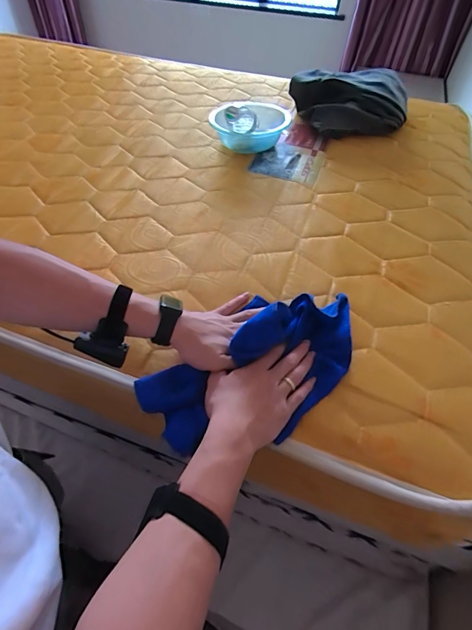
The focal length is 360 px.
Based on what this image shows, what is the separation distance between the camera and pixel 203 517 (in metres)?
0.36

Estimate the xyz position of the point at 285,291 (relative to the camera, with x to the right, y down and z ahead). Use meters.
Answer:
(0.082, -0.044, 0.606)

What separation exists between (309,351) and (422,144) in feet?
2.29

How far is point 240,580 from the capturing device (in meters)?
0.92

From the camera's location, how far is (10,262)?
1.352ft

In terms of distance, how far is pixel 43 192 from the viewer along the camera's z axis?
76.0cm

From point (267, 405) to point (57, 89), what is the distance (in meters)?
1.23

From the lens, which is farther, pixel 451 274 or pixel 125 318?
pixel 451 274

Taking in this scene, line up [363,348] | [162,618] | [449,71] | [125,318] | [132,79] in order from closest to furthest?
[162,618] → [125,318] → [363,348] → [132,79] → [449,71]

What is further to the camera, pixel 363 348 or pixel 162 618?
pixel 363 348

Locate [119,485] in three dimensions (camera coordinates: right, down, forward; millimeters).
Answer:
(-324, 463, 1056)

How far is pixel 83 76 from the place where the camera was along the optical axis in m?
1.17

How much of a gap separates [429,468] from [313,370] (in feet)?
0.56

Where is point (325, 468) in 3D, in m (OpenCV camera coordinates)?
(0.110, 0.184, 0.472)

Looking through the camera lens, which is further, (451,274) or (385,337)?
(451,274)

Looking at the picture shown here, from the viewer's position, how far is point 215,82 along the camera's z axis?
3.841ft

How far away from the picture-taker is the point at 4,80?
113.3 centimetres

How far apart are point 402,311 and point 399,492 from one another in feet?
0.83

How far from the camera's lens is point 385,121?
0.87 metres

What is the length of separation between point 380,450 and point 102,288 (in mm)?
403

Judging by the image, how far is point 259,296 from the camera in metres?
0.60

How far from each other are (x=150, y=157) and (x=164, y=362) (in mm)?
587

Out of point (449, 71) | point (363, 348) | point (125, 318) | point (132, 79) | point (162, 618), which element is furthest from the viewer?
point (449, 71)
